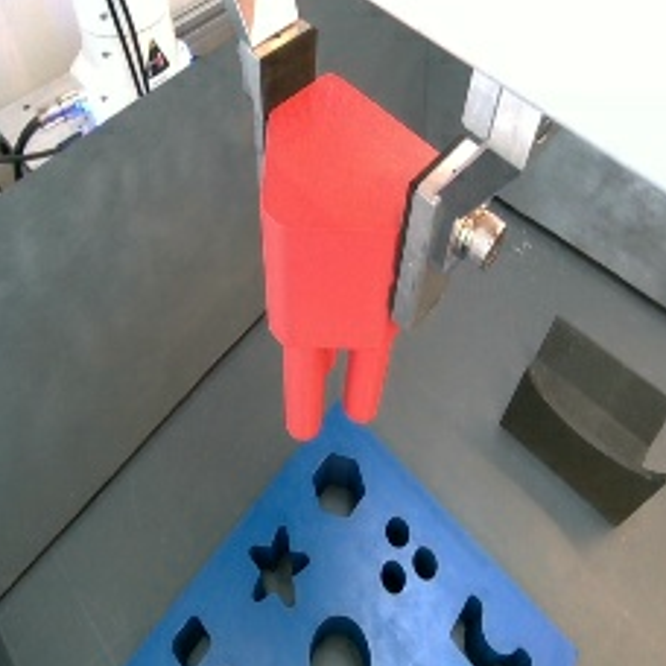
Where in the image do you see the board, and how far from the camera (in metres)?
[360, 576], 0.347 metres

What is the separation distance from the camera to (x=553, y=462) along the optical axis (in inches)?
17.36

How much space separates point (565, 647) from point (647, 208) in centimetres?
40.1

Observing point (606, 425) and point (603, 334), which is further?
point (603, 334)

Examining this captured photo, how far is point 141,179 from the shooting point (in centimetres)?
43.4

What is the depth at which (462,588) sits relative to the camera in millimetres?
346

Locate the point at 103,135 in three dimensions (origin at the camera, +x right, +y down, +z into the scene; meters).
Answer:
(-0.213, -0.137, 0.412)

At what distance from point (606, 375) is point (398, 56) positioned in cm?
39.6

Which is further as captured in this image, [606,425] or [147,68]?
[147,68]

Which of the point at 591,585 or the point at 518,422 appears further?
the point at 518,422

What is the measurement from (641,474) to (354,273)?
35.7 centimetres

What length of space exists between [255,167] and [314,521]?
29.5cm

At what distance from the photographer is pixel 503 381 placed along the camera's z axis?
1.617 feet

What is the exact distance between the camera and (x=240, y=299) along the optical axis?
500 mm

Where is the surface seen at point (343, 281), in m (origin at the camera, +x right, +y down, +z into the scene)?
(0.003, -0.011, 0.134)

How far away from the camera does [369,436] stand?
1.315 ft

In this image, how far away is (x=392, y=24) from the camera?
610 millimetres

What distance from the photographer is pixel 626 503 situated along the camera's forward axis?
0.401 m
